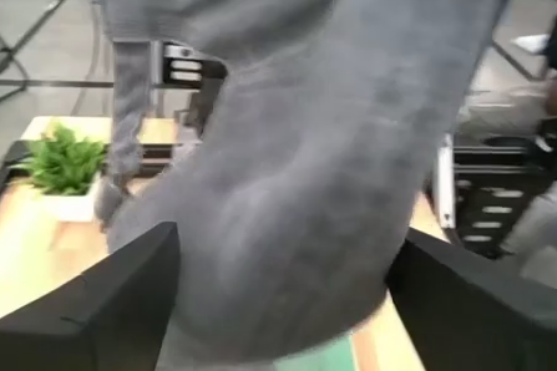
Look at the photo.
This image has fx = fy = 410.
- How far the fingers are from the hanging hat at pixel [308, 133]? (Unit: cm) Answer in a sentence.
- From the fingertips, the distance to the hanging hat at pixel [308, 133] comes to 3.3 cm.
